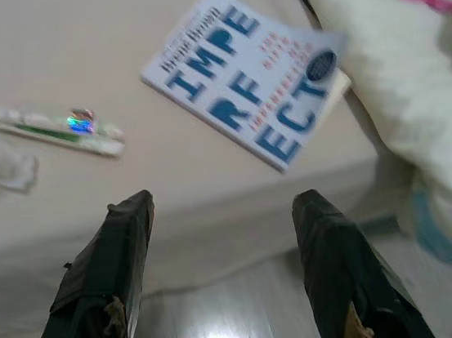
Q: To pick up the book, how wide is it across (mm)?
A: 193mm.
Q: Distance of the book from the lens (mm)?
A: 361mm.
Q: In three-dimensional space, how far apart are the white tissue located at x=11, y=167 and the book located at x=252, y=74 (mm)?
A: 268mm.
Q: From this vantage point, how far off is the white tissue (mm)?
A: 323mm.
